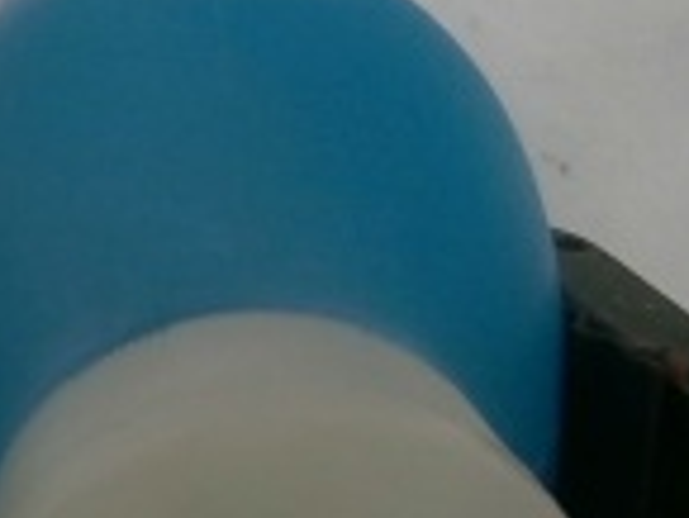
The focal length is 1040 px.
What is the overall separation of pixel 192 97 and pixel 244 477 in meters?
0.033

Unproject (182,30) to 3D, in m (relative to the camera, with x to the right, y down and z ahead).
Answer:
(-0.013, -0.018, 0.080)

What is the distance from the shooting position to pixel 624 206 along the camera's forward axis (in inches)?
10.13

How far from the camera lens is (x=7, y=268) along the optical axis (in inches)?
2.88

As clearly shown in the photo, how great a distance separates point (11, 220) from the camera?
0.243 ft

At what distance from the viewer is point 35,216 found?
0.074 metres

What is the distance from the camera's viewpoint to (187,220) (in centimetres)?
7.3

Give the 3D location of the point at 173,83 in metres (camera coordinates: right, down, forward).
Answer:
(-0.013, -0.013, 0.077)

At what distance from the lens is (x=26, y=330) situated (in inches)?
2.82

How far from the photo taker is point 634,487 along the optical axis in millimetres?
85

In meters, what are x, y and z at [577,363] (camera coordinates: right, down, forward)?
(0.018, 0.009, 0.093)

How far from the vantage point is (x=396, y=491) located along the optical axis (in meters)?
0.056

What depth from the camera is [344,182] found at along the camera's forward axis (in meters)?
0.078
